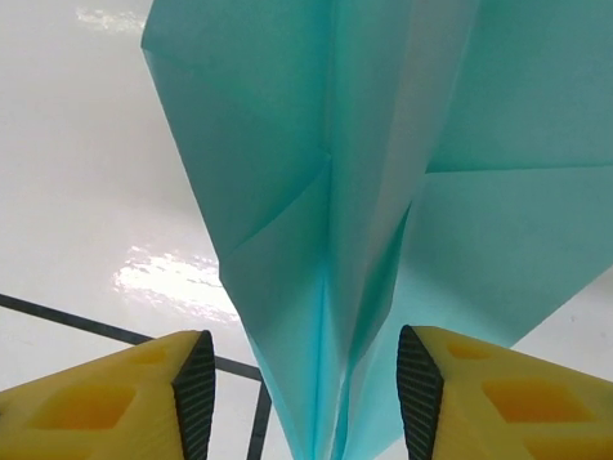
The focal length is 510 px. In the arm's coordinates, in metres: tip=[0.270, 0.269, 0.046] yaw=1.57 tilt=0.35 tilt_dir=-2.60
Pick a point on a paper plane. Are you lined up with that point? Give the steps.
Paper plane: at (398, 45)
Going straight down, the gripper lands at: (315, 326)
Gap right in the picture ≈ 0.016 m
Gap up in the picture ≈ 0.055 m
Picture right, in the arm's axes = (cos(yaw), sin(yaw)) = (cos(1.57), sin(1.57)) = (0.001, 1.000)
Picture up, in the arm's axes = (-sin(yaw), cos(yaw)) = (-1.000, 0.001)
Move = gap right × picture right + gap up × picture up = 0.016 × (0.001, 1.000) + 0.055 × (-1.000, 0.001) = (-0.055, 0.016) m
New position = tip + move = (0.270, 0.269) + (-0.055, 0.016) = (0.215, 0.285) m
Distance to move = √((-0.055)² + 0.016²) = 0.057 m
Lined up (within 0.02 m)? 0.057 ≥ 0.02, so no
